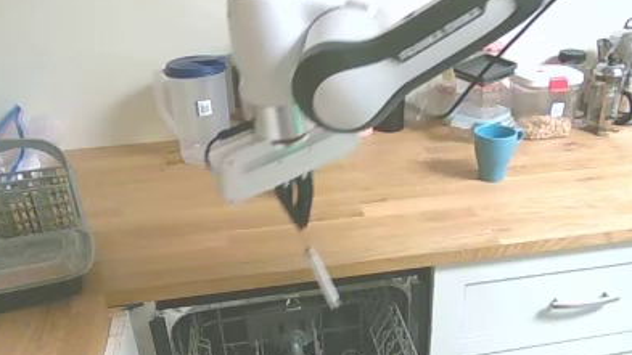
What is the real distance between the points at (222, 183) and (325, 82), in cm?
22.6
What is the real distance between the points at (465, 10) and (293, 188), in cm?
35.7
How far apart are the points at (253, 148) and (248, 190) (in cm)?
5.8
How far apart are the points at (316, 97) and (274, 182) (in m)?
0.218
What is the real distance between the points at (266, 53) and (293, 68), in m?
0.035
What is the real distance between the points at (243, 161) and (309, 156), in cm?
9.4
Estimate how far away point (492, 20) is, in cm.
56.8
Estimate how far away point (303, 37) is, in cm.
68.2
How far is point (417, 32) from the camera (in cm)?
57.3
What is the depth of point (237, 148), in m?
0.752
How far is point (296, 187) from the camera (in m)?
0.841
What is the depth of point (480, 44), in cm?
58.1
